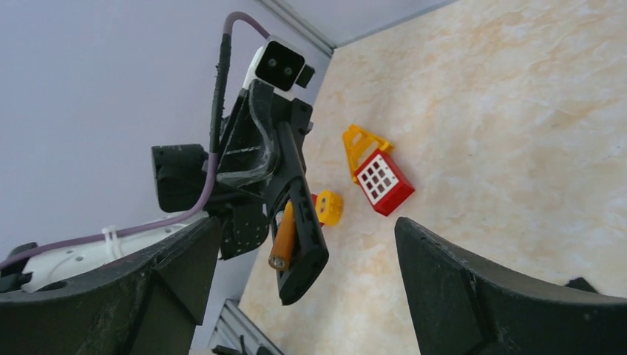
Between the remote @ [303, 244] and the spot at pixel [344, 168], the one that lies farther from the camera is the spot at pixel [344, 168].
Between the spot at pixel [494, 44] and the spot at pixel [143, 140], the one that lies farther from the camera is the spot at pixel [143, 140].
Between the spot at pixel [202, 138] and the spot at pixel [555, 117], the one that lies farther from the camera is the spot at pixel [202, 138].
Between the spot at pixel [225, 159] and the spot at pixel [114, 179], the one that lies farther from the camera is the spot at pixel [114, 179].
